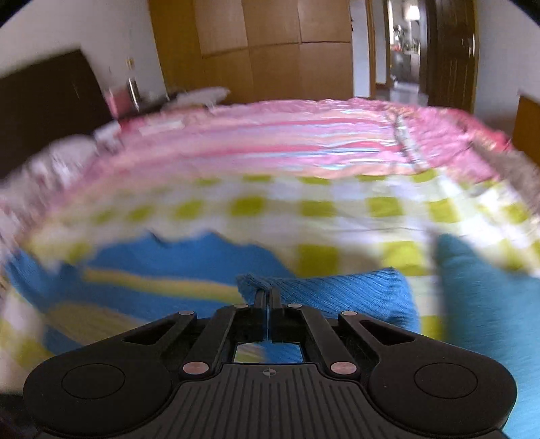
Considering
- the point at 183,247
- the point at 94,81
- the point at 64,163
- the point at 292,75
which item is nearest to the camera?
the point at 183,247

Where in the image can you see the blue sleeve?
(337, 297)

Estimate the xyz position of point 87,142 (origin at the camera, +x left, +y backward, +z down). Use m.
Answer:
(0.678, -0.717, -0.352)

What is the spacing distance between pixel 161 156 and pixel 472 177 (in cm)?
83.9

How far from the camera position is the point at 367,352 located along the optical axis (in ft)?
0.211

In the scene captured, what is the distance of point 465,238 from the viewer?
0.965 feet

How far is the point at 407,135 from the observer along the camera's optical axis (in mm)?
583

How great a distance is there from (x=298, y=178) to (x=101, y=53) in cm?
170.5

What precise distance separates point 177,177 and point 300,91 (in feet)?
5.572

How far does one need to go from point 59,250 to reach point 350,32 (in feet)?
7.147

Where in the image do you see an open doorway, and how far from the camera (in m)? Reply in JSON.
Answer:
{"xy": [401, 51], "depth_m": 3.197}

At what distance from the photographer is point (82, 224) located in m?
0.450

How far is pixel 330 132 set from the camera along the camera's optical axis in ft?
2.127

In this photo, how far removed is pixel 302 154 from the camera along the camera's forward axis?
1.811 ft

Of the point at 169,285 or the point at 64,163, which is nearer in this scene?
the point at 169,285

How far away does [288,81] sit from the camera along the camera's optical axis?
69.26 inches

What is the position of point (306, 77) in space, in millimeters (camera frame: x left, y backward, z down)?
(-295, -1715, -1269)

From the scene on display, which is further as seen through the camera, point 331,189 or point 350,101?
point 350,101

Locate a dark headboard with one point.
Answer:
[44,101]

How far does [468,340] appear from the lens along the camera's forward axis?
15.9 cm
